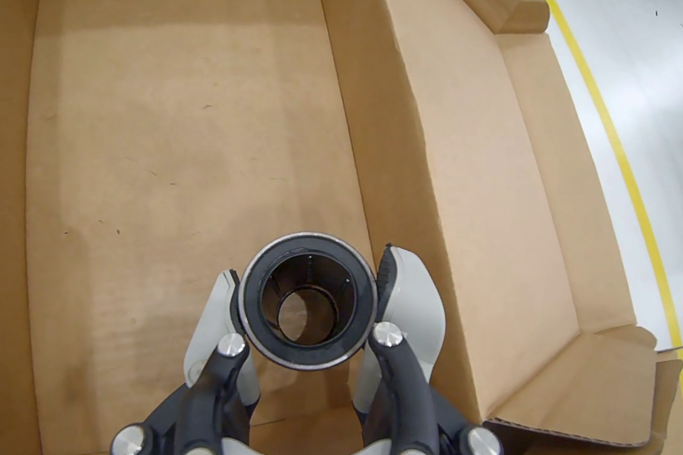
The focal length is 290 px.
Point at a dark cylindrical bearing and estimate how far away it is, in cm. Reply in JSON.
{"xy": [320, 310], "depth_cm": 18.3}
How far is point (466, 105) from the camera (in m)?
0.178
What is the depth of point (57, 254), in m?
0.161
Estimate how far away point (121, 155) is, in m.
0.175
